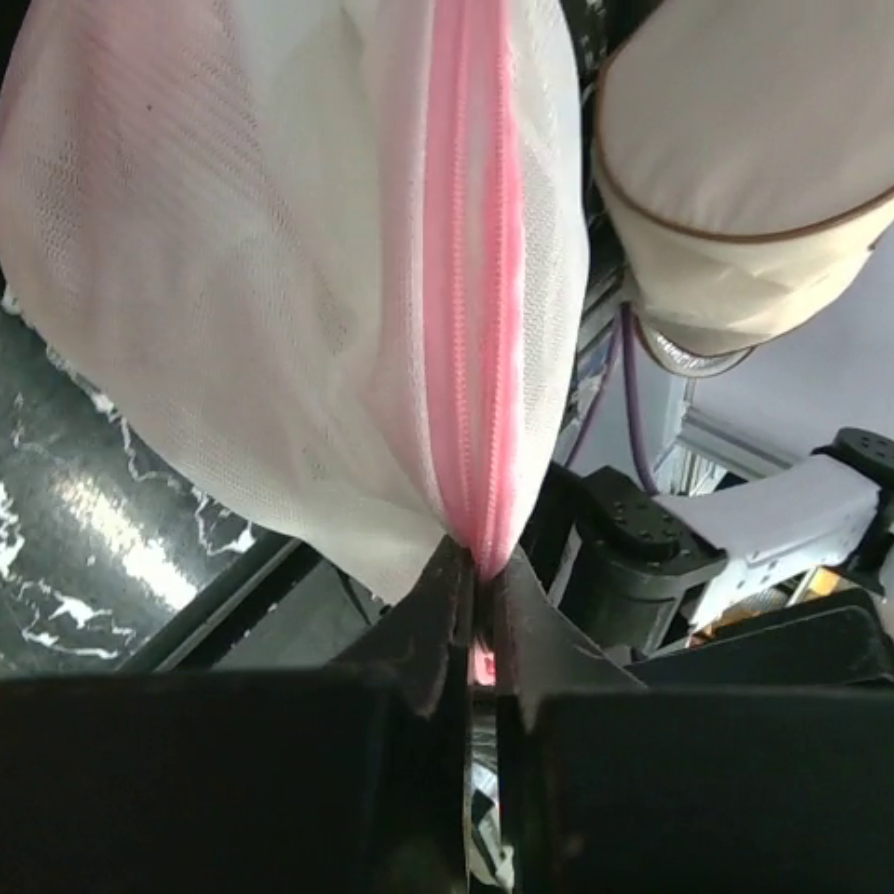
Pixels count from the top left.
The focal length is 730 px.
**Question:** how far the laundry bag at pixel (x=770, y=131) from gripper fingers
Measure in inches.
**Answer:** about 9.7 inches

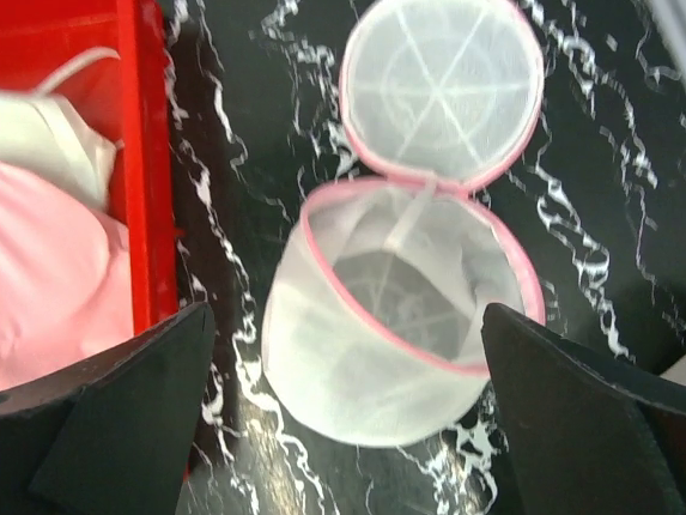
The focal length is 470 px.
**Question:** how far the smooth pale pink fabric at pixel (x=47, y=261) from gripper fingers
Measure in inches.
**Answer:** about 11.3 inches

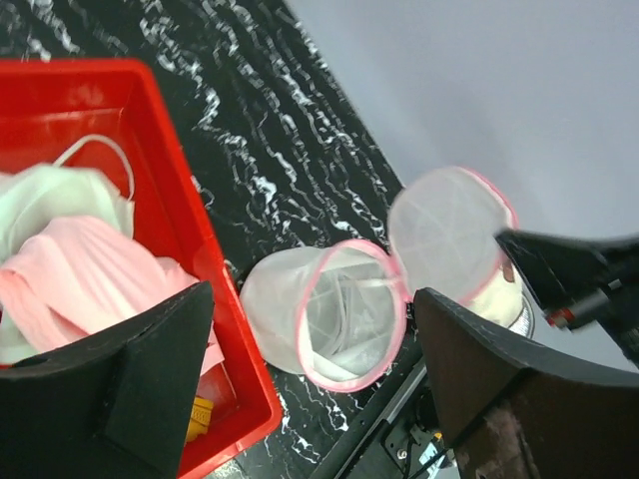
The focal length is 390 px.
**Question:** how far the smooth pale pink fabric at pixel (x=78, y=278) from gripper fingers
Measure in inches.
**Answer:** about 9.5 inches

